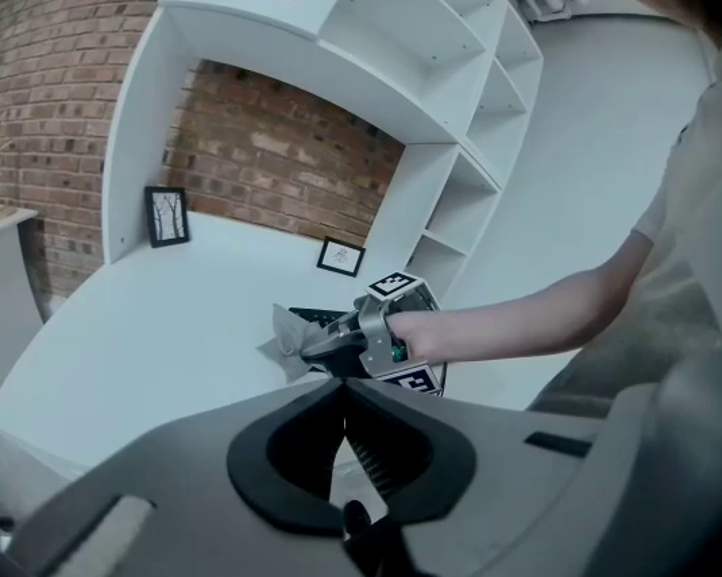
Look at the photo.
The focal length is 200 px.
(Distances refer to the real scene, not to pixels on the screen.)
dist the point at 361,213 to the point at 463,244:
40.6 cm.
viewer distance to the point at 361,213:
76.8 cm.
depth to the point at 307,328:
31.4 cm.
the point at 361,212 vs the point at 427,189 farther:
The point at 361,212.
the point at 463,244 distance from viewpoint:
71.3 cm.
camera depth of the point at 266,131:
47.9 cm.
